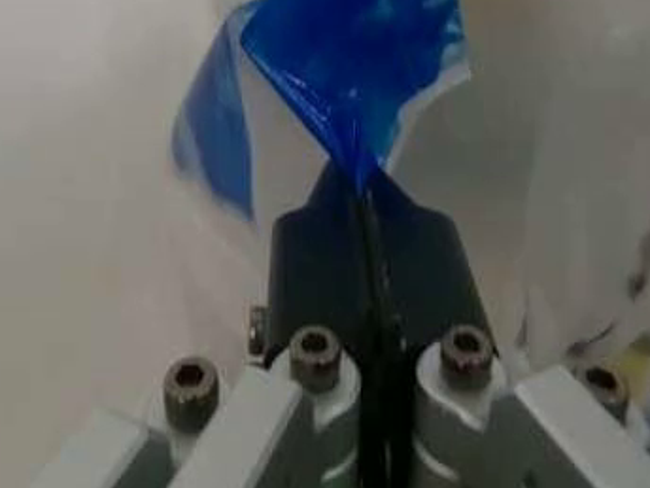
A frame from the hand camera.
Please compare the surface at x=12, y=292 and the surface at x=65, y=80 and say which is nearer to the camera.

surface at x=65, y=80

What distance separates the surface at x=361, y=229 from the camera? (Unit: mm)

115

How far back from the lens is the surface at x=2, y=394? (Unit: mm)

424

